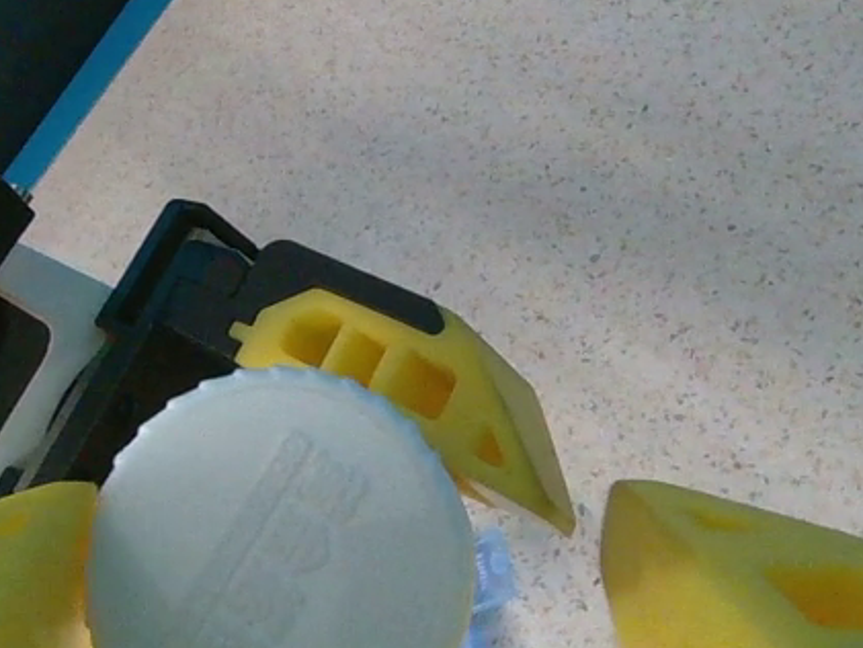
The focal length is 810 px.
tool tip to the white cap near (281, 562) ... 1.4 cm.
